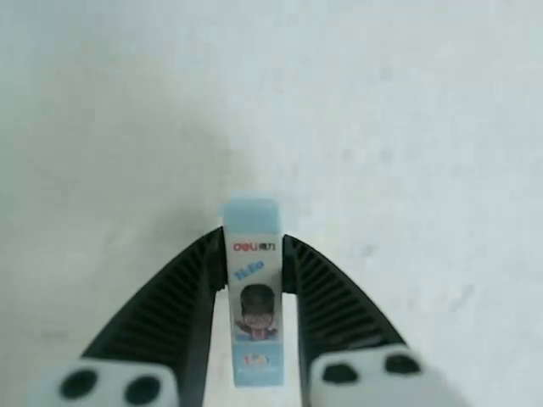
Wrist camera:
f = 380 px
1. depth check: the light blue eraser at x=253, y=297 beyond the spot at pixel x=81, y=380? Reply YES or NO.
YES
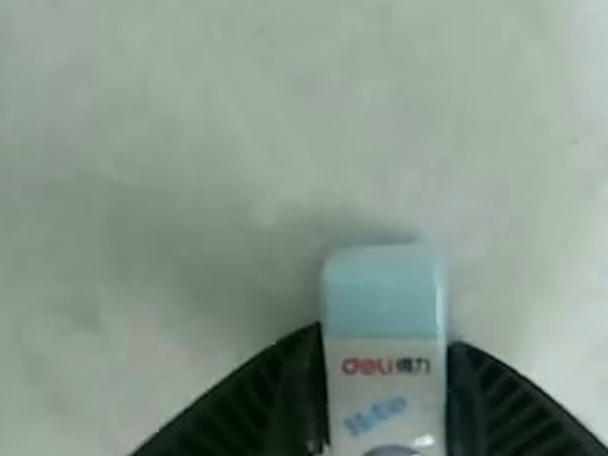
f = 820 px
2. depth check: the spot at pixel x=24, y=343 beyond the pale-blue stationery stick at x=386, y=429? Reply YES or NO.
YES
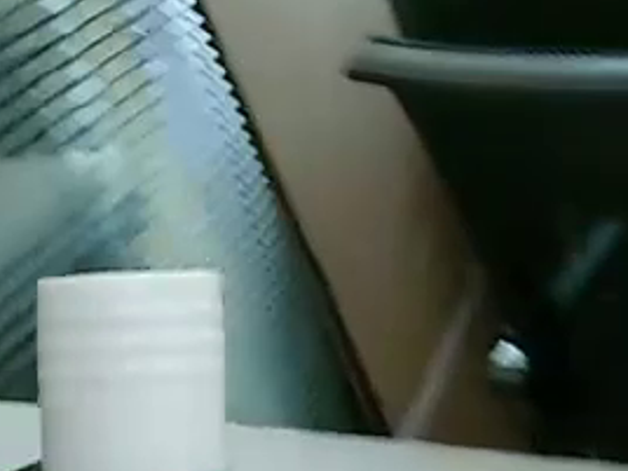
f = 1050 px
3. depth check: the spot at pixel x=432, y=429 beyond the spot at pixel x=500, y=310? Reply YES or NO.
NO
